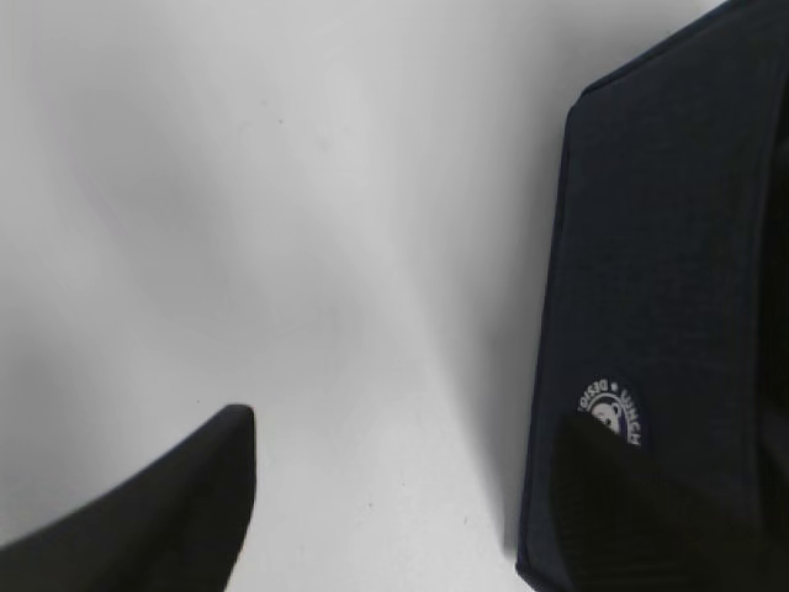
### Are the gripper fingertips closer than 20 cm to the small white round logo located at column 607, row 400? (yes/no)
Yes.

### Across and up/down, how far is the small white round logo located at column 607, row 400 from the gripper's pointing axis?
Right 7.8 cm, down 5.2 cm.

